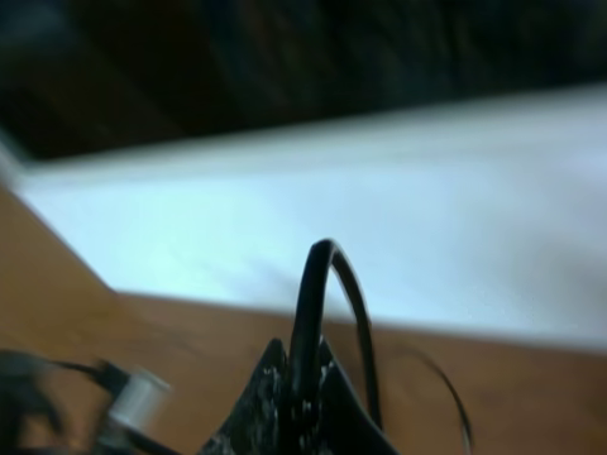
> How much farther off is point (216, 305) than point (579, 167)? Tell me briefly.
Roughly 18.7 in.
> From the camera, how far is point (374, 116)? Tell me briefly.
20.7 in.
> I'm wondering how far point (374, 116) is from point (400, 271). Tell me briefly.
That's roughly 9.7 in.
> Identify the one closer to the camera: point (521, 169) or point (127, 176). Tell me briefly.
Point (521, 169) is in front.
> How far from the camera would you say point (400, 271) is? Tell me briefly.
Point (400, 271) sits about 25.4 in away.
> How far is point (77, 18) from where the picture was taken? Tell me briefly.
Looks like 23.8 in.
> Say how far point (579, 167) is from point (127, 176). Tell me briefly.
My estimate is 26.2 in.
